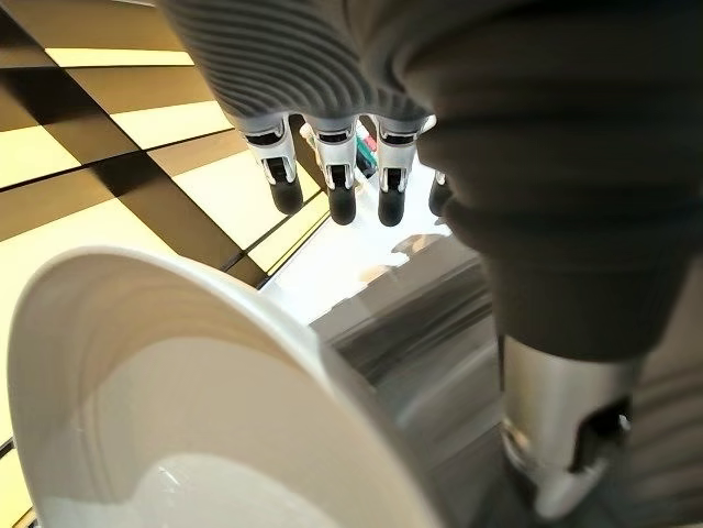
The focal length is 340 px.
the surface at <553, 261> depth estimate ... 54mm
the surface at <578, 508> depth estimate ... 82mm
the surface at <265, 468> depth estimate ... 132mm
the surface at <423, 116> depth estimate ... 107mm
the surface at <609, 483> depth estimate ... 80mm
